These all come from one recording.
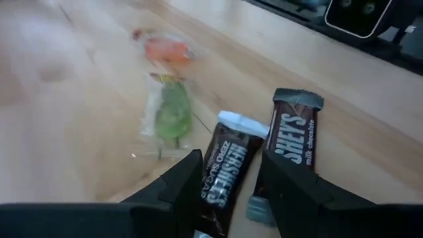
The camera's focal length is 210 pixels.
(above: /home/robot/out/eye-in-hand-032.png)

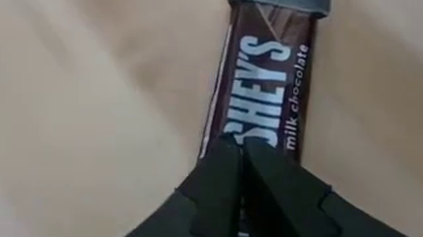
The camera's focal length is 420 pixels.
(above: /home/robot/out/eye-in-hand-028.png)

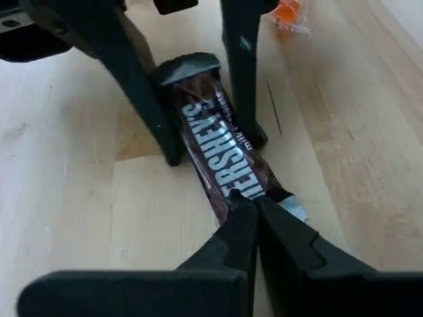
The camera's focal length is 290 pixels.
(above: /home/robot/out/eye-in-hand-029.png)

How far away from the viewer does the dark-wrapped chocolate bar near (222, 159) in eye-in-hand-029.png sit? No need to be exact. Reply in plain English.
In camera coordinates, the dark-wrapped chocolate bar near (222, 159) in eye-in-hand-029.png has a depth of 0.11 m.
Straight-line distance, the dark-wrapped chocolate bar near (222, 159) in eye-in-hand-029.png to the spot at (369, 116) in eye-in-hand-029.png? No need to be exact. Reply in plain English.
The actual distance between the dark-wrapped chocolate bar near (222, 159) in eye-in-hand-029.png and the spot at (369, 116) in eye-in-hand-029.png is close to 0.06 m.
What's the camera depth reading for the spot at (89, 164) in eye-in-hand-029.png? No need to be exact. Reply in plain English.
Measured from the camera, the spot at (89, 164) in eye-in-hand-029.png is 0.12 m away.
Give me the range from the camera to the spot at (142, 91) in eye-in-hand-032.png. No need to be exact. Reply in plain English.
Measured from the camera, the spot at (142, 91) in eye-in-hand-032.png is 0.17 m away.
